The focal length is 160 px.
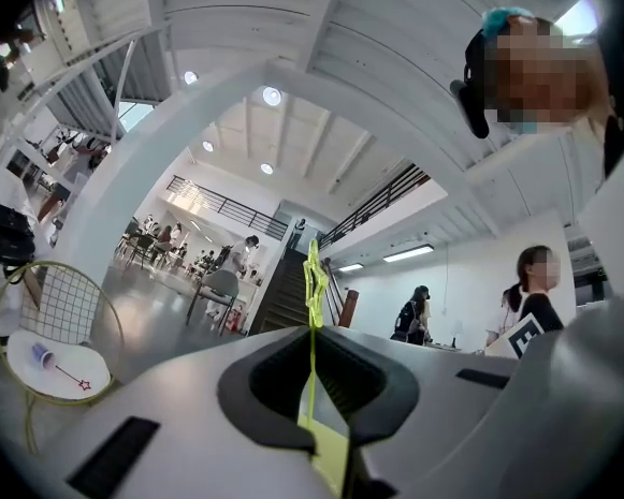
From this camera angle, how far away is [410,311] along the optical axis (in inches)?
68.30

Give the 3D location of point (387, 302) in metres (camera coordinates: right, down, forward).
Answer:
(1.705, 1.197, 3.401)

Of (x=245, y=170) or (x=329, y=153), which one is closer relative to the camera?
(x=329, y=153)

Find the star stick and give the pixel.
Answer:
(313,287)

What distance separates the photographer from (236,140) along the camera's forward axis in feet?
19.08

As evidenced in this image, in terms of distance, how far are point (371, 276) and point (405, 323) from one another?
2.70 m

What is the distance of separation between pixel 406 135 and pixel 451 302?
2456 millimetres

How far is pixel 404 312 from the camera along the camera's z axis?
1.82 meters

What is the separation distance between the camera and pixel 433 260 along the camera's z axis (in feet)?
8.89

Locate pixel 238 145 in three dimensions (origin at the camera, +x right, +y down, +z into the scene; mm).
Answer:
(-3222, -4622, 6083)

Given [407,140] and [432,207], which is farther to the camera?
[432,207]

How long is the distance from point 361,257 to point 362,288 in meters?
0.91

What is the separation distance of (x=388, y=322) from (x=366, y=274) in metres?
1.74

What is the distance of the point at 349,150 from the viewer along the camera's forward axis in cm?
516.4

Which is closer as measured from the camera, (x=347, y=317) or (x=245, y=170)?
(x=347, y=317)

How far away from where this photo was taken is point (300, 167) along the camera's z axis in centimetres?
666.7

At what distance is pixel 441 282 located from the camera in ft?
7.74

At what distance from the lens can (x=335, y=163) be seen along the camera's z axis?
19.386 feet
